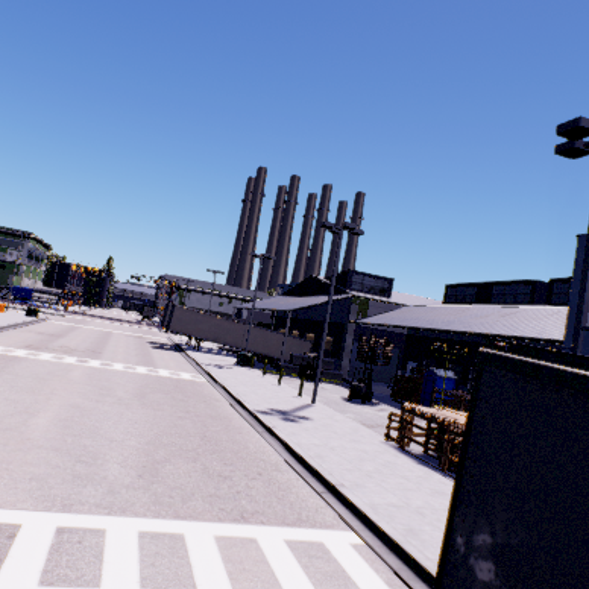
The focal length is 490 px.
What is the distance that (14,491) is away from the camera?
913 cm

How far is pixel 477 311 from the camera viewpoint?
36408mm

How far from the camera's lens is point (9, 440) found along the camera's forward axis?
11.9m

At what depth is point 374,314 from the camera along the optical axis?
46.1 metres

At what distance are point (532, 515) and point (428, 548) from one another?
742cm

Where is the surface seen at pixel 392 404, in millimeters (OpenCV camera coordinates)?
(6610, 7704, 34253)

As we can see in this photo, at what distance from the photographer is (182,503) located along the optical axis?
10234 millimetres

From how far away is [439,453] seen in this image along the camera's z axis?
16.9m

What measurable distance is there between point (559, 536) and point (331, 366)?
134 ft

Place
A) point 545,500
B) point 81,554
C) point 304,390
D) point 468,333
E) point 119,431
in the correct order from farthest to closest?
point 304,390 > point 468,333 > point 119,431 > point 81,554 > point 545,500

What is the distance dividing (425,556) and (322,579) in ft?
7.48

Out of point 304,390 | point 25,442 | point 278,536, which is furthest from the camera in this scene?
point 304,390

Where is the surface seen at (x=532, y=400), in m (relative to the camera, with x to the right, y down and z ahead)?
(1.65, 0.75, 3.56)

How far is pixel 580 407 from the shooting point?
10.5ft

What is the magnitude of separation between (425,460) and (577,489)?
616 inches

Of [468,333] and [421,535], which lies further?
[468,333]

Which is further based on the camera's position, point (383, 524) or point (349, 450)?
point (349, 450)

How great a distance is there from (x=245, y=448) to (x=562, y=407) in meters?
13.5

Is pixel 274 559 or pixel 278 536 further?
pixel 278 536

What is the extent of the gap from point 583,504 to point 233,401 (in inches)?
852

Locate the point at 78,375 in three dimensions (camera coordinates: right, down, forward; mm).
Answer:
(-10808, 4082, 23264)

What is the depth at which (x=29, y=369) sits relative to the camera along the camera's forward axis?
2244cm

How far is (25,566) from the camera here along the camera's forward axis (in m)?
6.75
